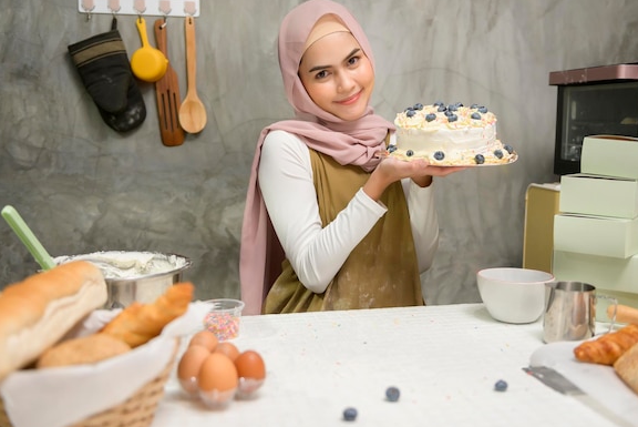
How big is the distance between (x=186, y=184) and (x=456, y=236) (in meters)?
1.03

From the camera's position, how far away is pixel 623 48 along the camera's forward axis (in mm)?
2623

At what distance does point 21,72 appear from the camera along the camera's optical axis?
2.15 m

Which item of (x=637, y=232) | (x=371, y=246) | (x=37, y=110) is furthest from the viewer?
(x=37, y=110)

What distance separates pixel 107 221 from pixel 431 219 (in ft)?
3.71

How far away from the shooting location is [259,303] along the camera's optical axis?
1.86 metres

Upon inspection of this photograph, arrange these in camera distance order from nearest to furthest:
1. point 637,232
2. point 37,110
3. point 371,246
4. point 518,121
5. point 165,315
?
1. point 165,315
2. point 637,232
3. point 371,246
4. point 37,110
5. point 518,121

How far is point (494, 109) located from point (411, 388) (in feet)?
5.93

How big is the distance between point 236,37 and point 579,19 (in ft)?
4.31

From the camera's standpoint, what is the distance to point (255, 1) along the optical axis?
2274 millimetres

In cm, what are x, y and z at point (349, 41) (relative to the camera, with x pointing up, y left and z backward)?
(43, -8, -171)

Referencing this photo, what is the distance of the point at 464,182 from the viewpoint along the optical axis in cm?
257

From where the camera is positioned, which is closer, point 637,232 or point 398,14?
point 637,232

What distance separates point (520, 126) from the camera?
2.58 m

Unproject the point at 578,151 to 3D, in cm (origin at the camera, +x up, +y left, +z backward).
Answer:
(20, -84, -220)

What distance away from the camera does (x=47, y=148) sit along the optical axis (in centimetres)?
220

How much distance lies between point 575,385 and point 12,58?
1933mm

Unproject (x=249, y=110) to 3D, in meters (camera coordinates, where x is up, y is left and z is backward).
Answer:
(0.35, 0.24, -2.32)

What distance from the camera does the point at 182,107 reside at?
225cm

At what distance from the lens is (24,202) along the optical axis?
7.25 feet

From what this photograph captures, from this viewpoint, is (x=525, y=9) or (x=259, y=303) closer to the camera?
(x=259, y=303)

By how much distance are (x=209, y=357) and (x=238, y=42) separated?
159 centimetres

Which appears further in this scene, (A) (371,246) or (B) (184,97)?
(B) (184,97)
